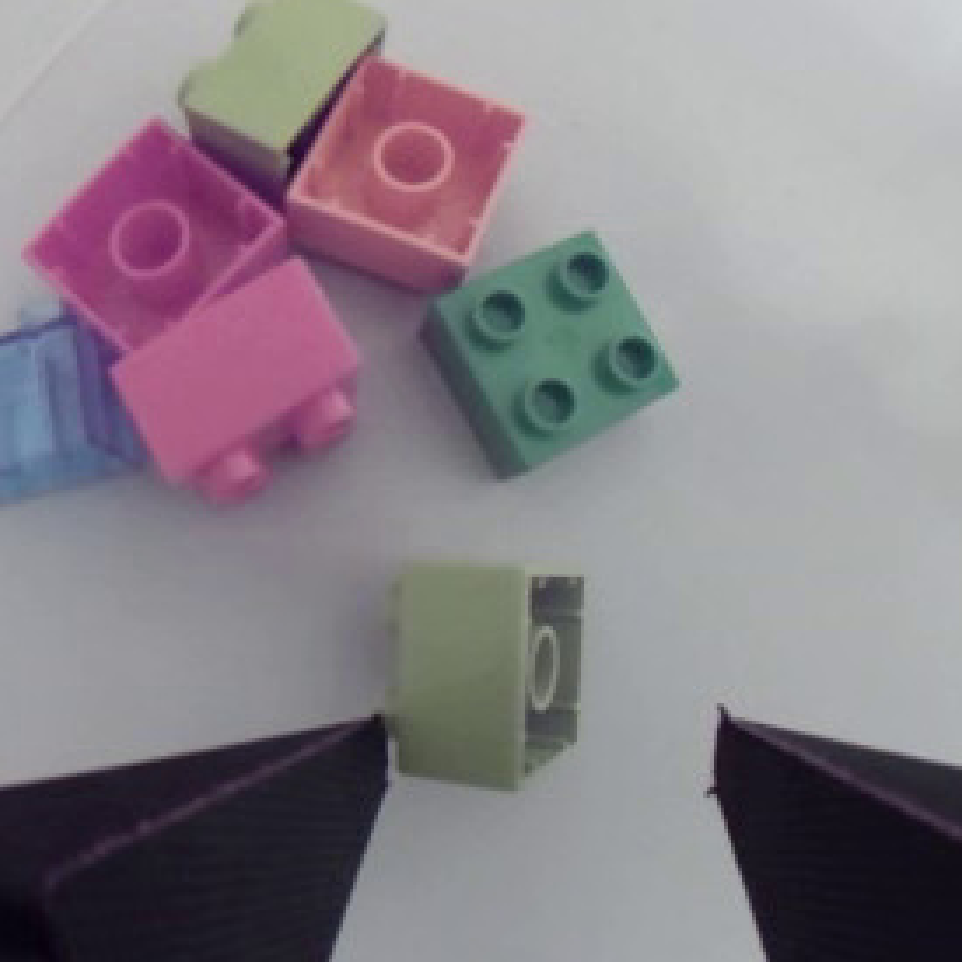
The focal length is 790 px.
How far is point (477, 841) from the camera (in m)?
0.140
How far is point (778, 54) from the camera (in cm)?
16.3
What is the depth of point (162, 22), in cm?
12.4
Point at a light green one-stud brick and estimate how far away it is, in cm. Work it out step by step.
Pixel: (484, 711)
Edges: (479, 784), (492, 564)
Size in pixels = √((492 - 479)² + (784 - 564)²) = 220 px
Actual size ≈ 3.2 cm
Depth = focal length × actual size / size in pixels = 790 × 3.2 / 220 = 11.5 cm
